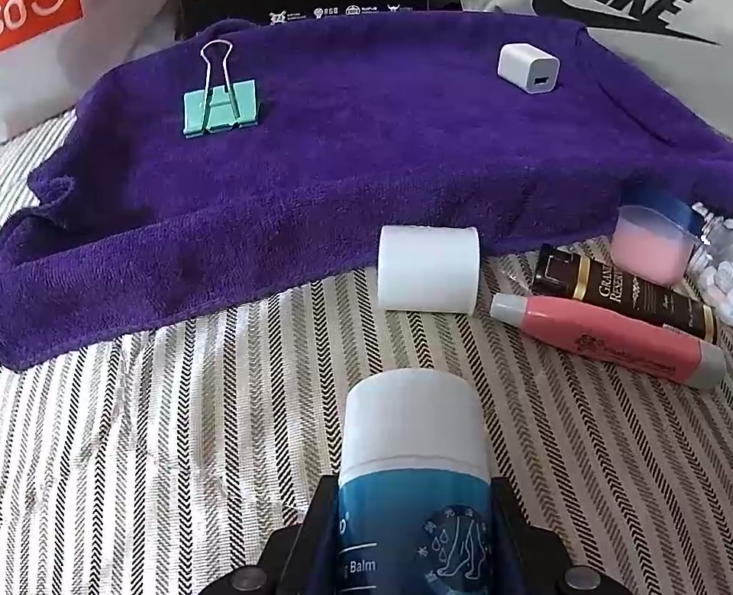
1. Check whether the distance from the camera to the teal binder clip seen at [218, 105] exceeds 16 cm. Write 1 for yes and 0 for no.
1
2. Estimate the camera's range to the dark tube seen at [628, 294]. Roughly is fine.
15 cm
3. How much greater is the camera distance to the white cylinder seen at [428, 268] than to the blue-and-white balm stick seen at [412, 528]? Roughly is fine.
6 cm
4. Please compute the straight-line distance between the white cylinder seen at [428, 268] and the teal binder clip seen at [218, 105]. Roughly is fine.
17 cm
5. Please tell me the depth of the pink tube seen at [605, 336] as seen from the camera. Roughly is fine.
14 cm
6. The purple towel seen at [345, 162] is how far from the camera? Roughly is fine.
21 cm
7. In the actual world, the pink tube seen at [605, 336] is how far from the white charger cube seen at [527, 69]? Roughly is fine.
19 cm
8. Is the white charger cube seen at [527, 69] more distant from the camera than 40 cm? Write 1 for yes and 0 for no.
0
